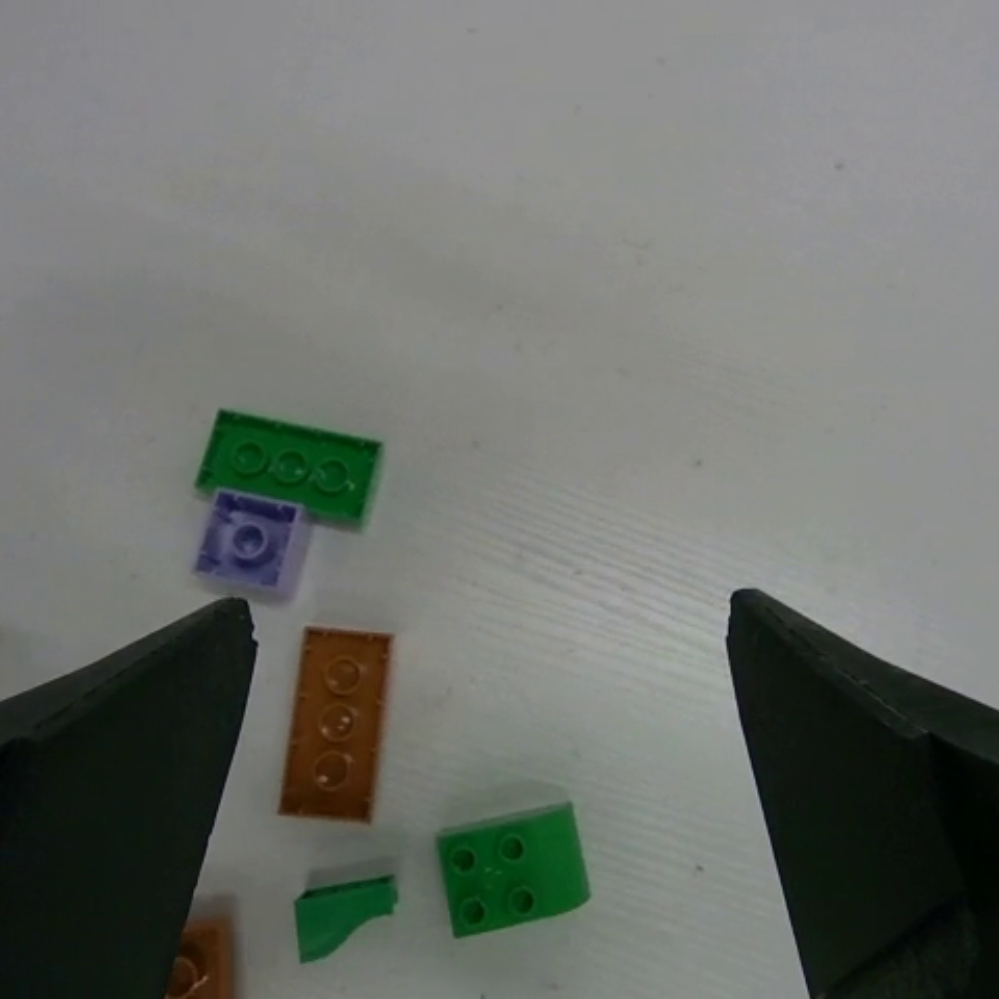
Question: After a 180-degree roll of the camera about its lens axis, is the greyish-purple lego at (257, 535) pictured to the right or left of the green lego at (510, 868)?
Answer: Right.

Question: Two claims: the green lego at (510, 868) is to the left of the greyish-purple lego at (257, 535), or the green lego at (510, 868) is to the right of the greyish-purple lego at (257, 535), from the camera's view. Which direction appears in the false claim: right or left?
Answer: Left.

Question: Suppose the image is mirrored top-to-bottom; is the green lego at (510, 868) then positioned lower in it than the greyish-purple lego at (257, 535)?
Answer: No.

